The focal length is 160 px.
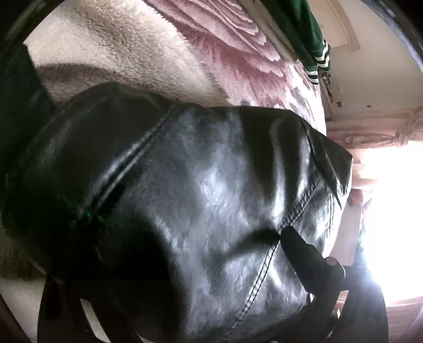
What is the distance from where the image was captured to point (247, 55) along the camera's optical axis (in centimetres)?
18.7

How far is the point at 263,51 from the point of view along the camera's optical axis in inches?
8.84

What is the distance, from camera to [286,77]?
0.29 metres

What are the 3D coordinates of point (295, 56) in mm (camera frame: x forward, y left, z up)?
(284, -207, 281)

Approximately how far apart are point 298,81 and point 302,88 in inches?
1.06

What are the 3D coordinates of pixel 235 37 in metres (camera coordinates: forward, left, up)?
(0.168, -0.033, 0.184)

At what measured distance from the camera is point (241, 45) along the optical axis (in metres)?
0.18

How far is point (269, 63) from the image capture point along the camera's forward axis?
0.24 meters

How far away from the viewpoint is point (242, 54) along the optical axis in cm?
17.9

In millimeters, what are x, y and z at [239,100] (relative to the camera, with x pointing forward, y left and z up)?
(165, -31, 77)

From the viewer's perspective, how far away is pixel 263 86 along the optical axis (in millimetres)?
205

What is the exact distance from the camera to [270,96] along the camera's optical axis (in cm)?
21.8

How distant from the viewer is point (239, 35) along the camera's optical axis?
177 millimetres
